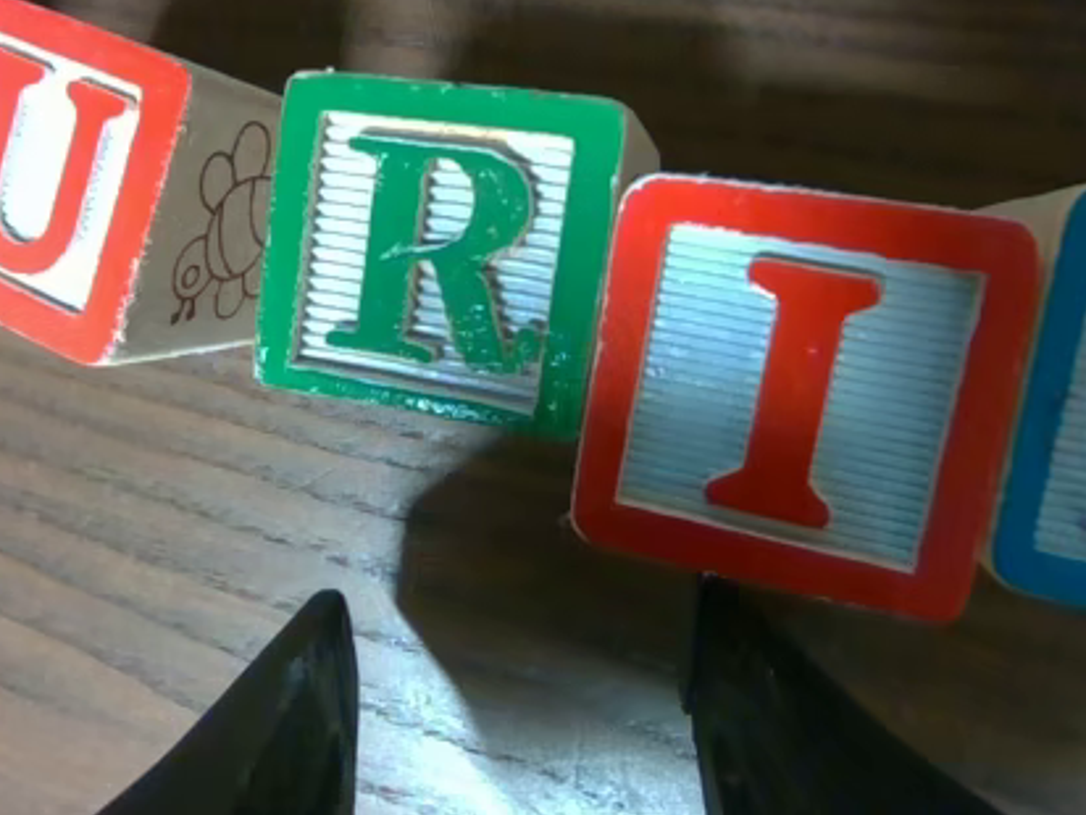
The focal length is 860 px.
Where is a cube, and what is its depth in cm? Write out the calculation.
Location: (77, 209)
Opposite edges: (34, 340), (137, 45)
Apparent size = sqrt((137 - 34)**2 + (340 - 45)**2) = 312 px
Physical size ~ 3.0 cm
Depth = focal length * physical size / apparent size = 860 * 3.0 / 312 = 8.3 cm
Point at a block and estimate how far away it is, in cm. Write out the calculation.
Location: (819, 314)
Opposite edges: (600, 349), (1011, 428)
Apparent size = sqrt((1011 - 600)**2 + (428 - 349)**2) = 419 px
Physical size ~ 3.0 cm
Depth = focal length * physical size / apparent size = 860 * 3.0 / 419 = 6.2 cm
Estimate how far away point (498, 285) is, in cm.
7.1
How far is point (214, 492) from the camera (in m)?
0.11
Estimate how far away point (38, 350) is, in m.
0.12
